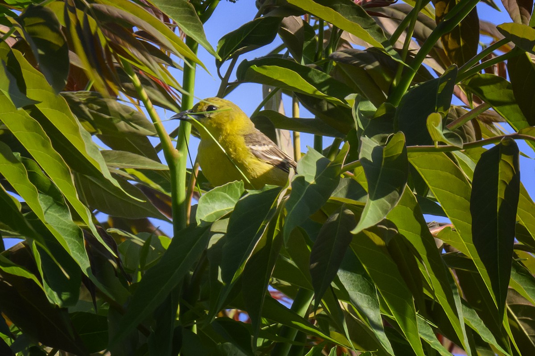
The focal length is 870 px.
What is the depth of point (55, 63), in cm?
42.0
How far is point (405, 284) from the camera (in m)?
0.440
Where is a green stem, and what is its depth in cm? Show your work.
Position in the image: (182, 146)
Edges: (176, 235), (190, 37)
Apparent size = sqrt((190 - 176)^2 + (235 - 37)^2) = 198 px
True size: about 11.5 cm
Distance from the camera = focal length * true size / apparent size = 870 * 11.5 / 198 = 50.5 cm
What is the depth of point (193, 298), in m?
0.477
